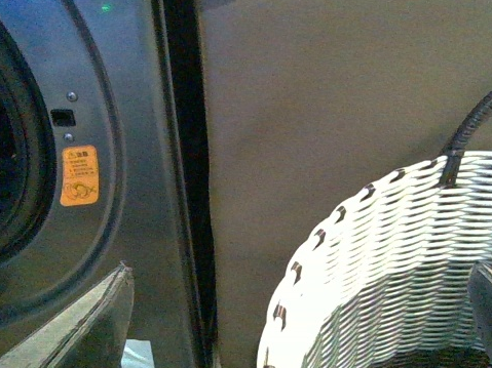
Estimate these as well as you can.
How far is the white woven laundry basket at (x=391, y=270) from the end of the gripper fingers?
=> The white woven laundry basket at (x=391, y=270) is located 297 millimeters from the end effector's fingertips.
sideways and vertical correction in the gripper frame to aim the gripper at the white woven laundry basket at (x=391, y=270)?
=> The sideways and vertical offset from the gripper's axis to the white woven laundry basket at (x=391, y=270) is 112 millimeters right and 184 millimeters down.
